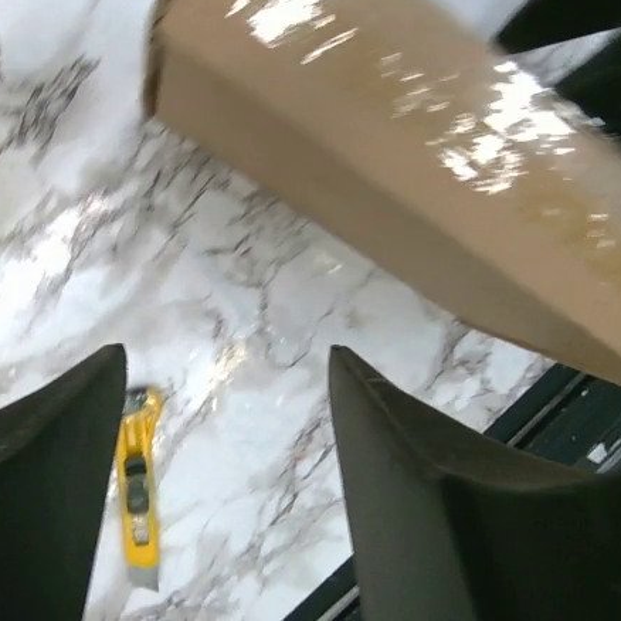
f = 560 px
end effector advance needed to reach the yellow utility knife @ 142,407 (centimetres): 9.3
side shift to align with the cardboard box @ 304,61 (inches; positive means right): 0.9
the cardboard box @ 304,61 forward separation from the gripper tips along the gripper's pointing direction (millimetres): 83
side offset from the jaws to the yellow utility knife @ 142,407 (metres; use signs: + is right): -0.064
